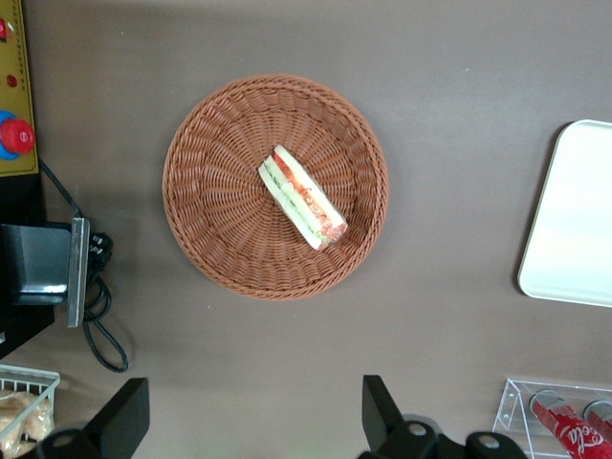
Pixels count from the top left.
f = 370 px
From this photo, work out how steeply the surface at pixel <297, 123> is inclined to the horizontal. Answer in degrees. 4 deg.
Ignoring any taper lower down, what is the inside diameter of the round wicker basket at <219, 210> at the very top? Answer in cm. 27.2 cm.
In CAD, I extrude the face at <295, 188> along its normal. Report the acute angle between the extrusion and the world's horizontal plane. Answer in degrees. 50 deg.
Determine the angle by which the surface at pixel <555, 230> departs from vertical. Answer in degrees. 89 deg.
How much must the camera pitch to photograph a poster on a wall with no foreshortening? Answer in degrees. 77 deg.
